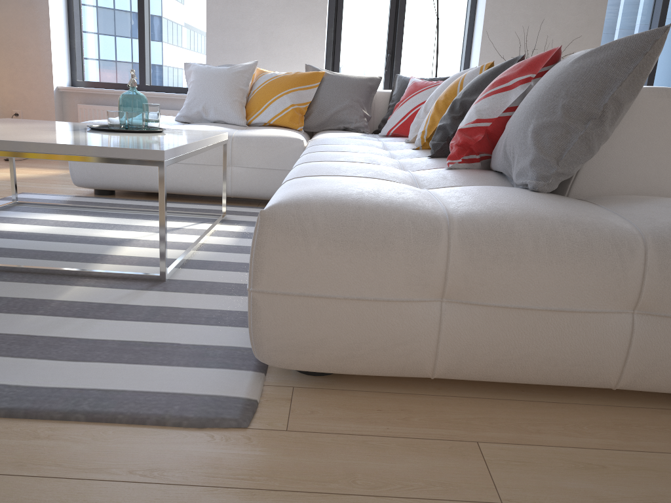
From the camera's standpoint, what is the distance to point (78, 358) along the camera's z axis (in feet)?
4.45

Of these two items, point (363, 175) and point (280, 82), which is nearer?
point (363, 175)

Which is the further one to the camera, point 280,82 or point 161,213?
point 280,82

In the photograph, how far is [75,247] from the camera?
227cm

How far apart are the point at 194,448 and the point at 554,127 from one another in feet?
3.77

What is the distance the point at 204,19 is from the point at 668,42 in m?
4.23

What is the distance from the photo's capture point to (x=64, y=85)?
517cm

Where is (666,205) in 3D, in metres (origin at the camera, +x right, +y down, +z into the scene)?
(0.79, -0.11, 1.38)

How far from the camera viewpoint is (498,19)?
15.8ft

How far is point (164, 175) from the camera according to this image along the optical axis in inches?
72.9

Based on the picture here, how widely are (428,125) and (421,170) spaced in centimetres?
69

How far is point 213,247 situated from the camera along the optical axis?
2395 mm

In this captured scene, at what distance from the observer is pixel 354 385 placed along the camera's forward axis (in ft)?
4.39

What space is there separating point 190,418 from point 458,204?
734 millimetres

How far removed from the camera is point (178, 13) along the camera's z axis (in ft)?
17.2

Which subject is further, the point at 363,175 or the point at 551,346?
the point at 363,175

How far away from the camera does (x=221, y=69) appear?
12.8 feet

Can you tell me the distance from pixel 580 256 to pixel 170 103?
460 centimetres

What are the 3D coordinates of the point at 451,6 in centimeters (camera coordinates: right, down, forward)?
(104, -221, 523)

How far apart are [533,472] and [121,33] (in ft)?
17.7

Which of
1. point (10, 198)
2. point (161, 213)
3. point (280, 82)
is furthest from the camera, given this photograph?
point (280, 82)

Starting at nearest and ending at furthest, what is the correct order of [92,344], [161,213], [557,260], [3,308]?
[557,260], [92,344], [3,308], [161,213]

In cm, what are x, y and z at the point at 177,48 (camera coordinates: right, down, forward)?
(-145, -187, 533)
